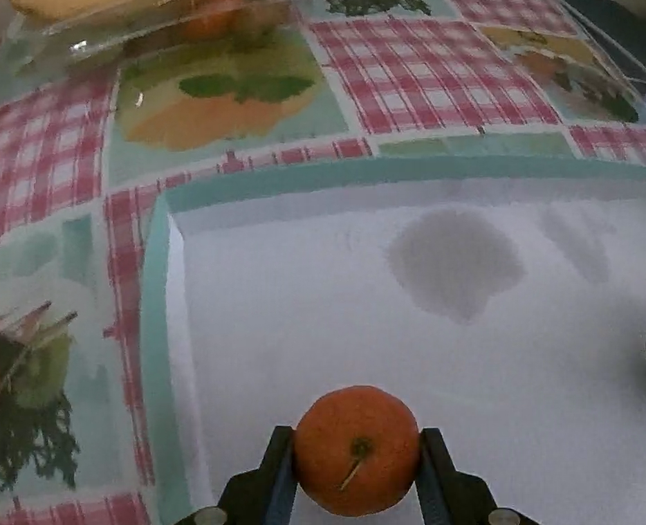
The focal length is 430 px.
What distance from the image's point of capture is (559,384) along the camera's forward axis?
150 mm

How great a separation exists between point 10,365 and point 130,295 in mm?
66

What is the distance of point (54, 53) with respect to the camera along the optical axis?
19.0 centimetres

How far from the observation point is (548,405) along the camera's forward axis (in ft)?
0.478

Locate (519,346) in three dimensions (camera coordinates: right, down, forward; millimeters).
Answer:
(79, 32, 156)

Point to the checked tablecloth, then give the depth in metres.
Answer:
(19,185), 0.180 metres

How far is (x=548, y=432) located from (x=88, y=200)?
0.224m

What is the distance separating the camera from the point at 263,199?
160 mm

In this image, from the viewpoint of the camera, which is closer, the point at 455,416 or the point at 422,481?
the point at 422,481

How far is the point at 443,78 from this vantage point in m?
0.224

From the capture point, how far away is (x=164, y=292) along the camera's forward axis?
13.9 cm

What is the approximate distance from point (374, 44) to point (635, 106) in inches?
7.93

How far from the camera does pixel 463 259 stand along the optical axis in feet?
0.564

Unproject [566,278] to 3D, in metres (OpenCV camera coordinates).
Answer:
(0.112, 0.004, 0.173)

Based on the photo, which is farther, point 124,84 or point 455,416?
point 124,84

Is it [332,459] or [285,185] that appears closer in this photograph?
[332,459]

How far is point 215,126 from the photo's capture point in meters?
0.197

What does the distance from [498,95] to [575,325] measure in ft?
0.454

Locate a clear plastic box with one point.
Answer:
(151, 24)
